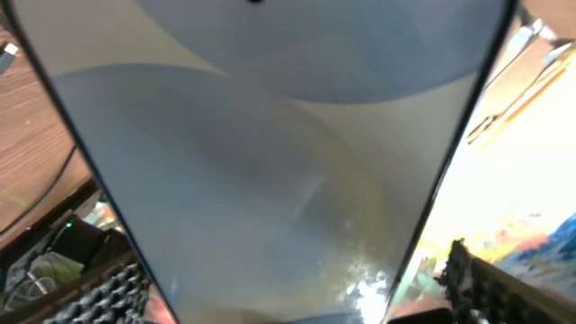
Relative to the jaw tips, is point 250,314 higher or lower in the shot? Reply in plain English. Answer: In the shot, point 250,314 appears lower than the jaw tips.
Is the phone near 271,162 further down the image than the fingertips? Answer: No.
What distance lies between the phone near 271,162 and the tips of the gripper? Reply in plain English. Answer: From the end effector fingertips to the phone near 271,162 it is 4.2 centimetres.
